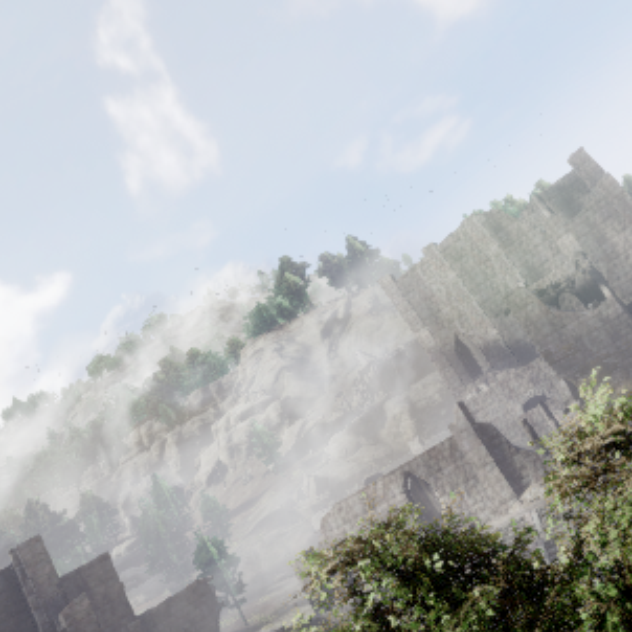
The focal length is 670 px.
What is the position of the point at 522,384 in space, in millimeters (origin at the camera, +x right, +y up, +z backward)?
(15792, -5145, -54791)

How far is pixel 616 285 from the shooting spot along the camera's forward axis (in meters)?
55.3

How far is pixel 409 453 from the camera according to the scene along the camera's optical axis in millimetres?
74049

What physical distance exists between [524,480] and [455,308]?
23.6 metres

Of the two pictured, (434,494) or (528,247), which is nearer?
(434,494)

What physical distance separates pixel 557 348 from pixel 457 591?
43.8m

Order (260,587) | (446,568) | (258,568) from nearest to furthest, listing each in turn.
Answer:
(446,568)
(260,587)
(258,568)

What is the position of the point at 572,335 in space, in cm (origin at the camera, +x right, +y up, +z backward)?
(1711, -119, -4768)

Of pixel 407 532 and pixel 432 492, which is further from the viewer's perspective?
pixel 432 492

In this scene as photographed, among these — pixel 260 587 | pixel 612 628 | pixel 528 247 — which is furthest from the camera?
pixel 260 587

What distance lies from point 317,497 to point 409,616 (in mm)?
75097

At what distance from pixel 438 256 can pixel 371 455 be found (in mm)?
30844

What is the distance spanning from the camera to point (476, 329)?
197 feet

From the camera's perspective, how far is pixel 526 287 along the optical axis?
48.9m

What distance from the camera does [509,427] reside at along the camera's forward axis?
55.4m

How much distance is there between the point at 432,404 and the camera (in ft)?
264

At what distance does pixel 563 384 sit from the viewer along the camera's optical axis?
4127 centimetres

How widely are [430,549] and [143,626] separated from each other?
42.8 metres

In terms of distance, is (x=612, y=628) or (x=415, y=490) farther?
(x=415, y=490)

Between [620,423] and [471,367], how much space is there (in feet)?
180

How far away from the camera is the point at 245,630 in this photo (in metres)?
53.8

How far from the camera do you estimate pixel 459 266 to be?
60452 millimetres

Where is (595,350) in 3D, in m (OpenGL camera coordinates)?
(18.36, -2.14, -47.11)
